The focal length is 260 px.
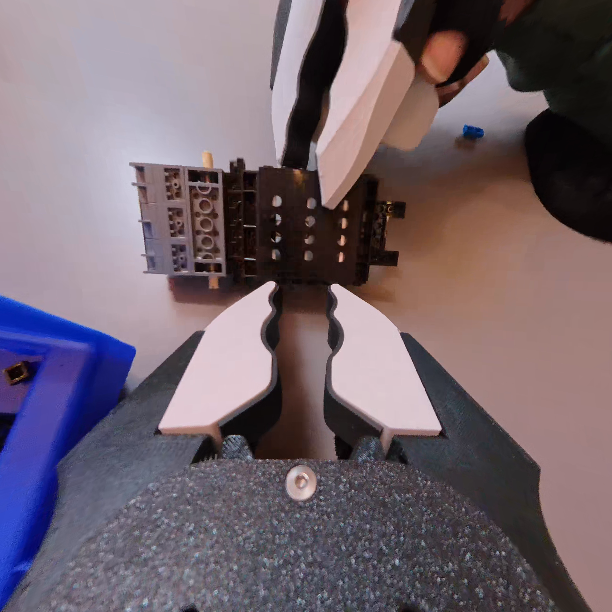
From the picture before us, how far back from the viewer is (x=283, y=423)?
134mm

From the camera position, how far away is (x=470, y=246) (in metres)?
0.186

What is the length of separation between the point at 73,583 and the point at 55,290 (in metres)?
0.146

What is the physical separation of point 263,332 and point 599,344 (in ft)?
0.782

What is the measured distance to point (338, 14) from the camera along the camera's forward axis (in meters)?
0.111

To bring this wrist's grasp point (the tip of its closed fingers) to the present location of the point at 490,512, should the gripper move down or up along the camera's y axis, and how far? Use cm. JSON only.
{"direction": "down", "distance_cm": 4.9}

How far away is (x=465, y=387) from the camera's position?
0.511 feet

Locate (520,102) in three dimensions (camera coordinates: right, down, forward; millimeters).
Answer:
(202, -191, 241)

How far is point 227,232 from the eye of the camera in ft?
0.433

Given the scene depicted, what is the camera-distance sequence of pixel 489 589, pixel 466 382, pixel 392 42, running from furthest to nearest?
pixel 466 382 → pixel 392 42 → pixel 489 589

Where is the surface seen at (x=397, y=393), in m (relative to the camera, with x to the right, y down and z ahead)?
(0.025, 0.024, 0.071)

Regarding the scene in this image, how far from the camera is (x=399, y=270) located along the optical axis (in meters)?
0.171

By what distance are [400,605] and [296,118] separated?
157 mm

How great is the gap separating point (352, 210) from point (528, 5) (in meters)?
0.138

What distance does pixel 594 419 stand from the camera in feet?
0.534

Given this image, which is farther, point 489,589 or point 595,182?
point 595,182

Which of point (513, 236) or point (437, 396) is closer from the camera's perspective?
point (437, 396)

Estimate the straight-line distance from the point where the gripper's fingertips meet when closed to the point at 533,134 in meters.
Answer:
0.252

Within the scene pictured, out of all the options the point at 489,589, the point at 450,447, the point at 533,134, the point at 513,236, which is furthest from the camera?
the point at 533,134

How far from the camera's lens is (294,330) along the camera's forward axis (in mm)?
149

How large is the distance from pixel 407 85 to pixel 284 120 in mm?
56

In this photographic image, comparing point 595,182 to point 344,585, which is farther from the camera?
point 595,182

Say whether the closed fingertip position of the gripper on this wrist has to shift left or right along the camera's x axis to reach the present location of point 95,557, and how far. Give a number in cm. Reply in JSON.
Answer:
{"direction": "left", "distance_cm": 3.1}

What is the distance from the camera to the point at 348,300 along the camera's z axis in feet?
0.363

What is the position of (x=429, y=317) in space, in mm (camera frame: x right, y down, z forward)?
(80, 7, 165)

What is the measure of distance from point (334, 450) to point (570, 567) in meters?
0.140

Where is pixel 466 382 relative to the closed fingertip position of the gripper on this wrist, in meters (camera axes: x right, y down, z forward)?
(0.099, 0.056, 0.013)
